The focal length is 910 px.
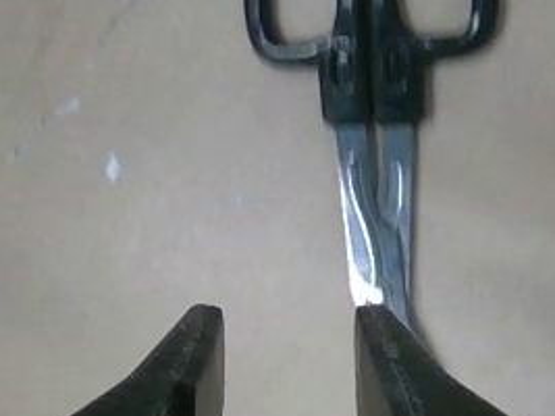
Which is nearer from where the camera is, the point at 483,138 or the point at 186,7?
the point at 483,138

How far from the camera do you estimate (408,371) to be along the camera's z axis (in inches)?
4.29

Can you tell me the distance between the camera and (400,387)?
10.3cm

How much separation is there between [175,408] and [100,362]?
180mm

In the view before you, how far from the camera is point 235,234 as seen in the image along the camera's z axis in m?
0.247

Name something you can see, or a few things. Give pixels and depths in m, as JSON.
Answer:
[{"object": "scissors", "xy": [368, 69], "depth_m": 0.223}]

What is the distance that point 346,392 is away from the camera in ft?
0.803

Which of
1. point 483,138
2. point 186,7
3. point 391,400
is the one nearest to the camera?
point 391,400

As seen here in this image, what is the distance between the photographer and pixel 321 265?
24.0 centimetres

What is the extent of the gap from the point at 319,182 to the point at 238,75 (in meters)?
0.035

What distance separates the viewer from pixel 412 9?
0.219 metres

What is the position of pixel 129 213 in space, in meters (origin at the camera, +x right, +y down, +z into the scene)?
(-0.042, 0.002, 0.257)

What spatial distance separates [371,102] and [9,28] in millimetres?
109

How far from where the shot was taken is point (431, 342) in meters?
0.233

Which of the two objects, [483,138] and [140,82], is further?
[140,82]

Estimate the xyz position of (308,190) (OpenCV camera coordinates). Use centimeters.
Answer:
(0.8, -0.5, 23.7)

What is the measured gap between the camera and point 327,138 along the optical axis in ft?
0.764

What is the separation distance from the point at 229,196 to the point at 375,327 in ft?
0.396
